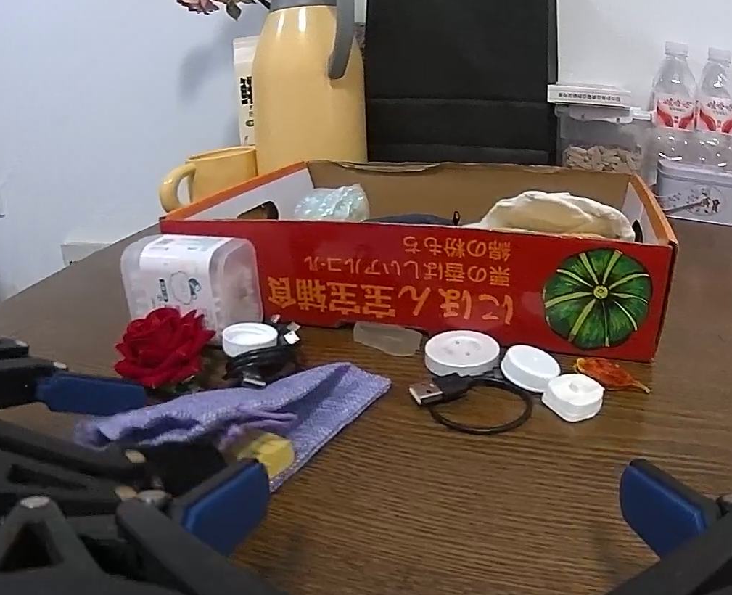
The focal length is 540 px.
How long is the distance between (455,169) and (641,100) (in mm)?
368

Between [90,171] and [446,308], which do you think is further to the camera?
[90,171]

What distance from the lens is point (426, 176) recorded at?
19.97 inches

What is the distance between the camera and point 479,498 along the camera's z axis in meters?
0.194

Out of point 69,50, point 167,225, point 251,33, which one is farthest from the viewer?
point 69,50

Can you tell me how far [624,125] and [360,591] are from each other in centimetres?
58.8

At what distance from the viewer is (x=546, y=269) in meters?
0.271

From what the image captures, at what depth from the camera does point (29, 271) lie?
1437 millimetres

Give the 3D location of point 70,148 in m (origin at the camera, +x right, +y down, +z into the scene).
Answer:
(-0.749, -0.377, 1.168)

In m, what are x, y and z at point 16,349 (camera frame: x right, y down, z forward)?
(-0.161, 0.020, 0.208)

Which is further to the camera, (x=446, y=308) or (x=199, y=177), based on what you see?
(x=199, y=177)

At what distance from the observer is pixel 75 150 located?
45.79 inches

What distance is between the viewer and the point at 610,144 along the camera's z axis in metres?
0.584

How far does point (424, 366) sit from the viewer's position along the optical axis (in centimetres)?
28.7

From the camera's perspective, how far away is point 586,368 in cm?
25.4

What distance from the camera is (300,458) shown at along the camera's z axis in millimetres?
221

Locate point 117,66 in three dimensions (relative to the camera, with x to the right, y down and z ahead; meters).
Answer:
(-0.558, -0.506, 1.018)

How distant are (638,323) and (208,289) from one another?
24.1 cm

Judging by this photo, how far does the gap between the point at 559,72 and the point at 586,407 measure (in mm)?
613

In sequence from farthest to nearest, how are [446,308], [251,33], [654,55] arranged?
[251,33], [654,55], [446,308]

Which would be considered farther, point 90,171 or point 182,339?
point 90,171

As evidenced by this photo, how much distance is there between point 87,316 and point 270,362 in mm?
226

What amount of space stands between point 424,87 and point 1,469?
2.176 ft
